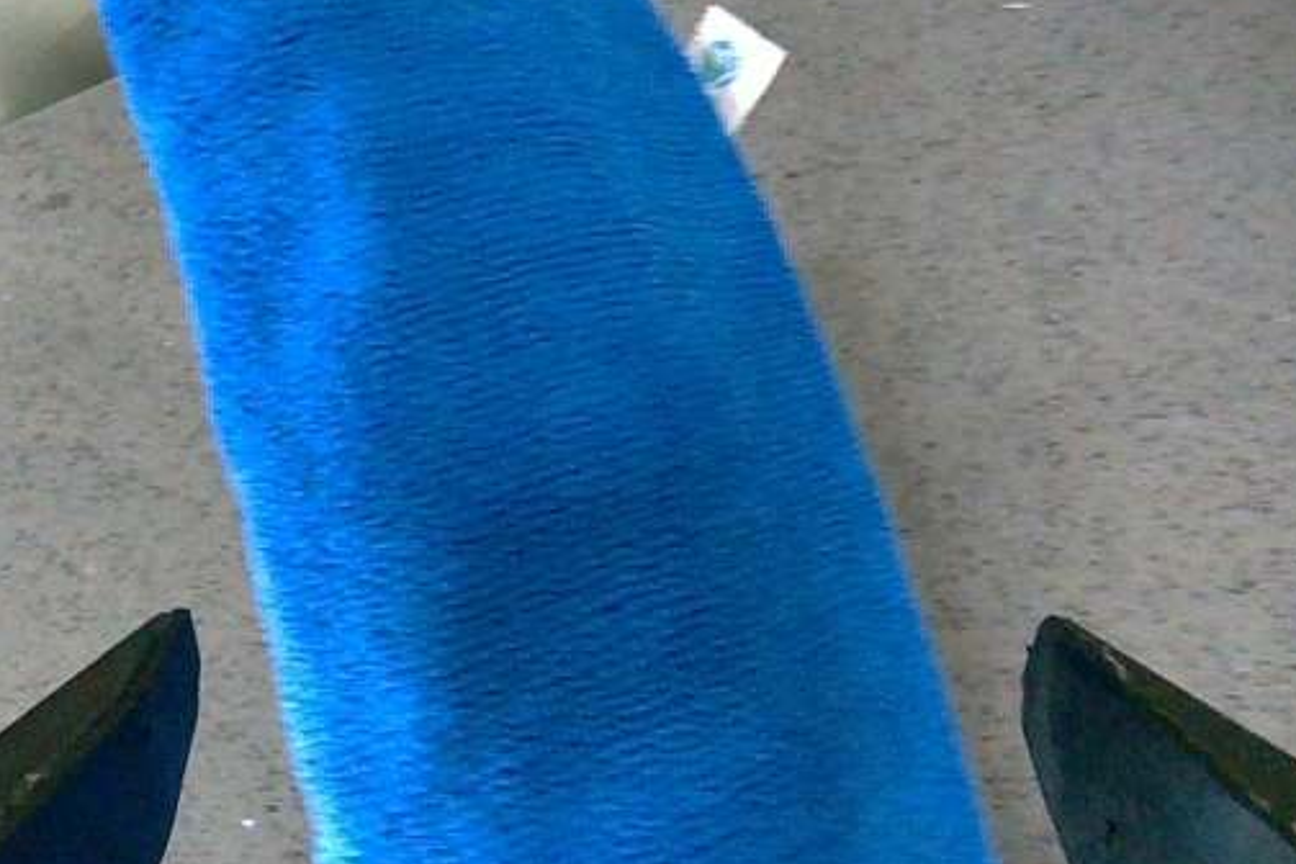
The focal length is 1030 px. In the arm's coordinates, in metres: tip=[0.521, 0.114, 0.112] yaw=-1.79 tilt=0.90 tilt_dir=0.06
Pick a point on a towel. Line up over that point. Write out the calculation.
Towel: pixel (536, 500)
Where the gripper would land: (662, 689)
Gap right in the image ≈ -0.015 m
Gap up in the image ≈ 0.025 m
Image right, in the arm's axes = (cos(yaw), sin(yaw)) = (cos(-1.79), sin(-1.79)) = (-0.217, -0.976)
Image up, in the arm's axes = (-sin(yaw), cos(yaw)) = (0.976, -0.217)
Move = gap right · image right + gap up · image up = -0.015 · (-0.217, -0.976) + 0.025 · (0.976, -0.217) = (0.028, 0.009) m
Goal = tip + move = (0.521, 0.114) + (0.028, 0.009) = (0.549, 0.123) m
Length of the move = √(0.028² + 0.009²) = 0.029 m
Already lined up (within 0.02 m)? 0.029 ≥ 0.02, so no
